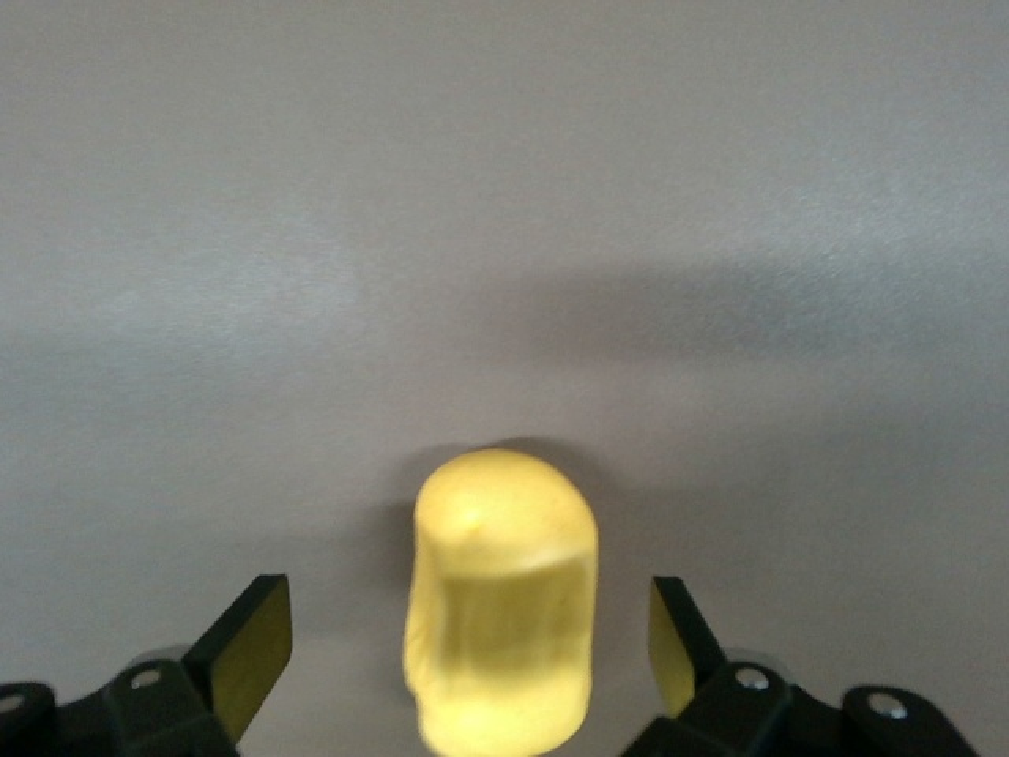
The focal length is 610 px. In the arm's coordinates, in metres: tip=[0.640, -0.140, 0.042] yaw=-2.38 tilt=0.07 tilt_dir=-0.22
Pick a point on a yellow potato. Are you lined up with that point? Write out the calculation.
Yellow potato: at (502, 592)
Where the gripper would land: (471, 616)
Error right in the picture ≈ 0.009 m
Error up in the picture ≈ 0.009 m
Picture right, in the arm's axes = (cos(yaw), sin(yaw)) = (cos(-2.38), sin(-2.38)) = (-0.724, -0.690)
Picture up, in the arm's axes = (-sin(yaw), cos(yaw)) = (0.690, -0.724)
Move = error right · picture right + error up · picture up = 0.009 · (-0.724, -0.690) + 0.009 · (0.690, -0.724) = (0.000, -0.013) m
Target = tip + move = (0.640, -0.140) + (0.000, -0.013) = (0.640, -0.153) m
Distance to move = √(0.000² + (-0.013)²) = 0.013 m
Lined up (within 0.02 m)? 0.013 < 0.02, so yes
